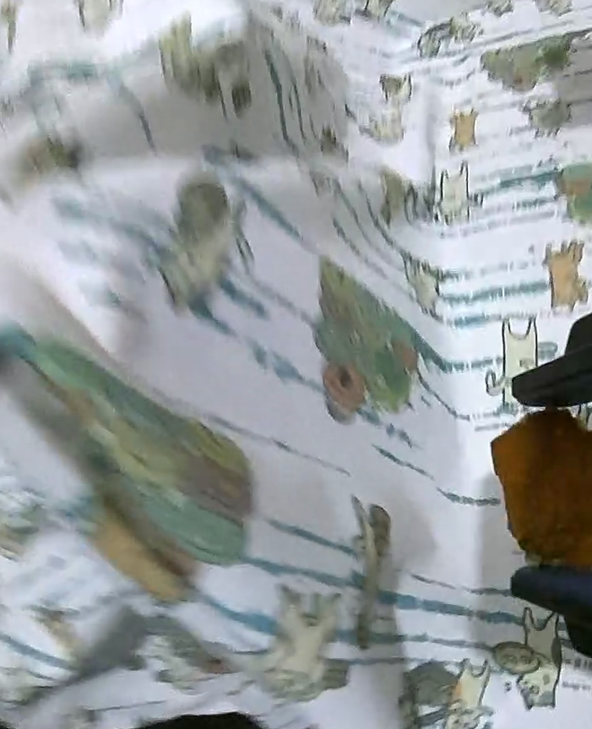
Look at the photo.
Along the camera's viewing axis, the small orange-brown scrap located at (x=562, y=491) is 10 cm out.
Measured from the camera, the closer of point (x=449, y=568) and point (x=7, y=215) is point (x=7, y=215).
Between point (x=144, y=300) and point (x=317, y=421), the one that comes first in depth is point (x=144, y=300).
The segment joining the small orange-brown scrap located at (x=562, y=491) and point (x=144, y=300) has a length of 12 cm.
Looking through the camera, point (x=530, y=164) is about 30 cm away.
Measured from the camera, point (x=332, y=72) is 35 cm away.
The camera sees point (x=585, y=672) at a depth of 18 cm.
